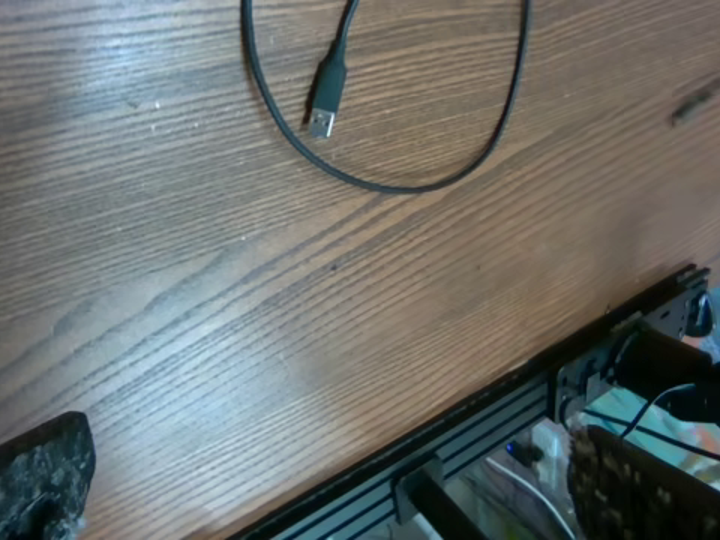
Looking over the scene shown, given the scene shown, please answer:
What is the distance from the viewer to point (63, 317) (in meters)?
0.23

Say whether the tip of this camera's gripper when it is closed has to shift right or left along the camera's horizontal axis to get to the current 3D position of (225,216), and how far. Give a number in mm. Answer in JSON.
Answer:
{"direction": "left", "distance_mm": 67}

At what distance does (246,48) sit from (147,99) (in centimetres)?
5.4

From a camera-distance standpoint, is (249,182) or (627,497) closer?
(627,497)

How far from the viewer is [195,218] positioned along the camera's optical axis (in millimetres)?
250

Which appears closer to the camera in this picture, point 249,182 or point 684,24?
point 249,182

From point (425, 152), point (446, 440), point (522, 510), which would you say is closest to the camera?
point (425, 152)

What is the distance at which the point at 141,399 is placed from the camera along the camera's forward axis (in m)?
0.27

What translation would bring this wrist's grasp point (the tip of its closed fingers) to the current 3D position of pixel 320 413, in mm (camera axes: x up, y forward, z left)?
(-67, 247, 23)

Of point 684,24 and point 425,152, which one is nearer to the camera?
point 425,152

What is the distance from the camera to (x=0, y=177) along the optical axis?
200mm

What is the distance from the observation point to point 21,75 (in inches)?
7.56

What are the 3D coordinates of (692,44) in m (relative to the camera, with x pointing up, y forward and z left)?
(0.189, 0.417, -0.277)

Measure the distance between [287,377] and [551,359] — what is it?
0.26 metres

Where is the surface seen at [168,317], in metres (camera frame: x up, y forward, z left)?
(-0.026, 0.260, 0.104)

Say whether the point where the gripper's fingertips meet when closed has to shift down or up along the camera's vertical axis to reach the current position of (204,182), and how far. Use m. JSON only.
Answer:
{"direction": "up", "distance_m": 0.079}

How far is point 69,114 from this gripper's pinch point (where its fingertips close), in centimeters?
19.3

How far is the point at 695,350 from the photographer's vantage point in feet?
1.40

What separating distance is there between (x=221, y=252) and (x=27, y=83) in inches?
4.53

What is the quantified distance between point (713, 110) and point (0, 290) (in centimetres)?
57.8

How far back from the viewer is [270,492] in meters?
0.34

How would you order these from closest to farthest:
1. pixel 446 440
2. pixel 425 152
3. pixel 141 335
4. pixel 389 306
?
pixel 141 335 → pixel 425 152 → pixel 389 306 → pixel 446 440

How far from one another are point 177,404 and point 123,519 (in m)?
0.08

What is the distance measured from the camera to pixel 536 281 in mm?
418

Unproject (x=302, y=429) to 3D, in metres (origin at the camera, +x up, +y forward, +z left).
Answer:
(-0.111, 0.338, 0.041)

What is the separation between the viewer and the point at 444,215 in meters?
0.34
